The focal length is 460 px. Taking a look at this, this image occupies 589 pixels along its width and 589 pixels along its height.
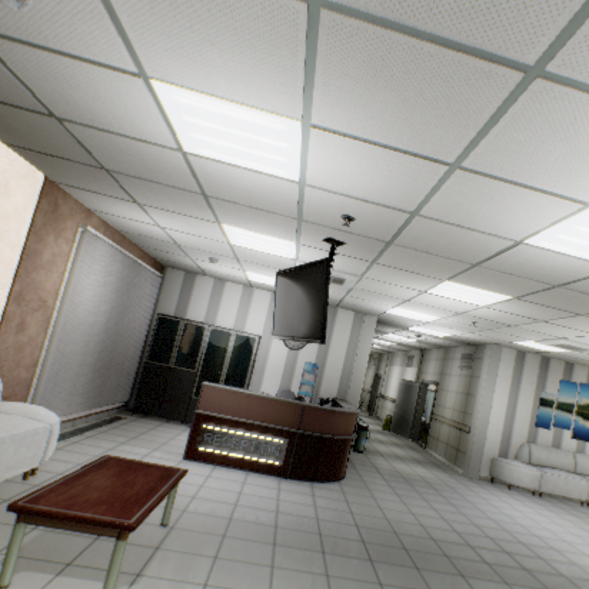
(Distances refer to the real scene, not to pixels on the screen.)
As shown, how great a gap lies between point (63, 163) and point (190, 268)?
16.7 feet

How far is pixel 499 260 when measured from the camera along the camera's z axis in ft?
14.9

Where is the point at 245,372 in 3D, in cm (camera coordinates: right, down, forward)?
(-100, 172, 1010)

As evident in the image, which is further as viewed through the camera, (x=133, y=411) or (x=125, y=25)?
(x=133, y=411)

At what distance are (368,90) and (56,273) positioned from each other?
546 centimetres

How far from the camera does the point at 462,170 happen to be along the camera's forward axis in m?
2.99

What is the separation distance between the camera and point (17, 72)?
3.45 meters

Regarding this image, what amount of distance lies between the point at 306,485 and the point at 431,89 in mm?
6138

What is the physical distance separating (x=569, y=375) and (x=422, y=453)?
4645 mm

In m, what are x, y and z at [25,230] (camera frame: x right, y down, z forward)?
(-2.99, -0.69, 5.75)

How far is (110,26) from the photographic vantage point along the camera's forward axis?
2.62m

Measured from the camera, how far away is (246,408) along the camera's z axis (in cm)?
722

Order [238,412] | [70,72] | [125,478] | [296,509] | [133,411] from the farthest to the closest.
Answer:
1. [133,411]
2. [238,412]
3. [296,509]
4. [125,478]
5. [70,72]

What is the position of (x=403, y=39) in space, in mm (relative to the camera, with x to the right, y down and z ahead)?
(496, -1120, 2044)

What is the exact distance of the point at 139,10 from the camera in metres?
2.43

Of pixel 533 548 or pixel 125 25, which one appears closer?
pixel 125 25

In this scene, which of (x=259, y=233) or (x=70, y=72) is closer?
(x=70, y=72)

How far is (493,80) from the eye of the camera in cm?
211

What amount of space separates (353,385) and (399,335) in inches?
143

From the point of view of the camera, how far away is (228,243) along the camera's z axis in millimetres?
7012

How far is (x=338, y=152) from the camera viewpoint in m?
3.24

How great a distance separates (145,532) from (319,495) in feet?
9.52

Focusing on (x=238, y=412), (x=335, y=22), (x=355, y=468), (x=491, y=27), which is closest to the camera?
(x=491, y=27)
